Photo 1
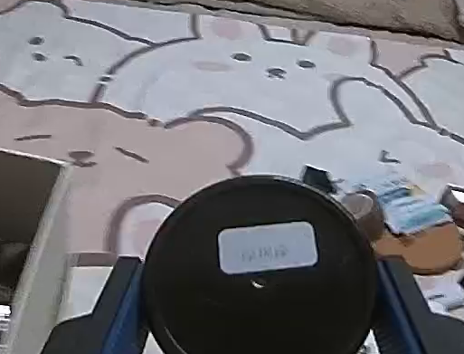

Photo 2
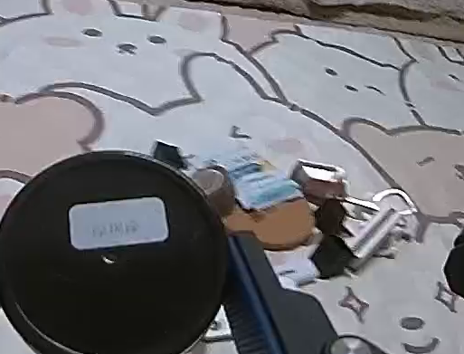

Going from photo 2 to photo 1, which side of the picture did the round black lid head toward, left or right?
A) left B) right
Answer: B
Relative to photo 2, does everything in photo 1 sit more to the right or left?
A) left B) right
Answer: B
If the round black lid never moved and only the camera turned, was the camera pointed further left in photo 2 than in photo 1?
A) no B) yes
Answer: A
